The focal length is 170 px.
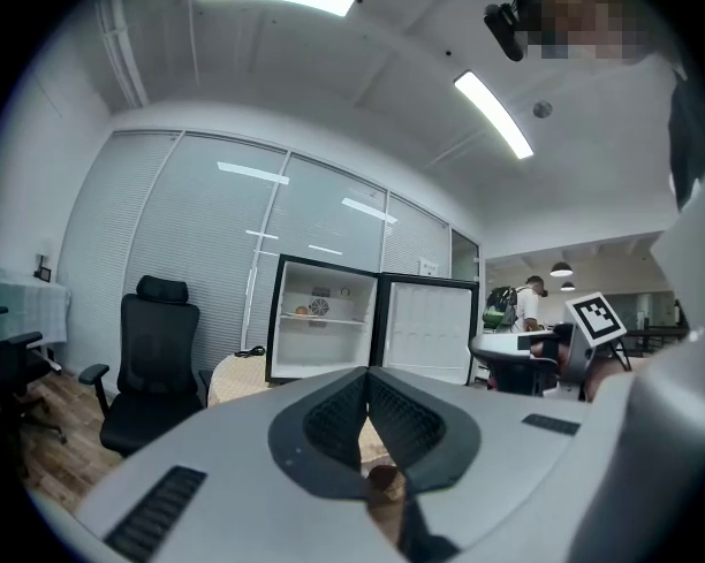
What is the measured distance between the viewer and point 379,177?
69.96 inches

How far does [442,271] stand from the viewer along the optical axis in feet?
6.90

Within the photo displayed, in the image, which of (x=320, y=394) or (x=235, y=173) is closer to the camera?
(x=320, y=394)

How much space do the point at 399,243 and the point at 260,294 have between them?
56.06 inches

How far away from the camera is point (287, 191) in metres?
1.36

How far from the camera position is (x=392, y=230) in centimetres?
179.7

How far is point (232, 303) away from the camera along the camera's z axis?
1137 millimetres

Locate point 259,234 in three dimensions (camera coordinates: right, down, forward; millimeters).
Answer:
(-725, -370, 1256)

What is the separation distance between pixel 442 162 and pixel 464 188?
2.836ft

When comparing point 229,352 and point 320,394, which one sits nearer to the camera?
point 320,394

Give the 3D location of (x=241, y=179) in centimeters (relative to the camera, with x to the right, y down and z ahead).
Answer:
(-93.0, -85.4, 120.3)

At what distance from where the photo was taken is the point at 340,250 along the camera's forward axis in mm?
1526

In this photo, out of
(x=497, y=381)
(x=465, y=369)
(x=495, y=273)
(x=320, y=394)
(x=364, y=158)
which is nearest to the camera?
(x=320, y=394)

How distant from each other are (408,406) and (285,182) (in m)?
1.70

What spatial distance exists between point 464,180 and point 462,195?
44.5 centimetres

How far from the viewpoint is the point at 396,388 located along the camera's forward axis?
0.257 feet

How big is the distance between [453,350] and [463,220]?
103.74 inches

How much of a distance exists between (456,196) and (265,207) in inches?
109.31

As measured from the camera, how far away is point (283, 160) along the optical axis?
4.467ft

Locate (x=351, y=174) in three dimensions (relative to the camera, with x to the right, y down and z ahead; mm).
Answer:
(-13, -1095, 1619)

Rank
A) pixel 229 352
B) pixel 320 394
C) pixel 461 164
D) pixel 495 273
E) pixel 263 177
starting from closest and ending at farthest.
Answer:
pixel 320 394 < pixel 229 352 < pixel 263 177 < pixel 461 164 < pixel 495 273

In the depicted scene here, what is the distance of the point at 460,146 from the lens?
5.486ft
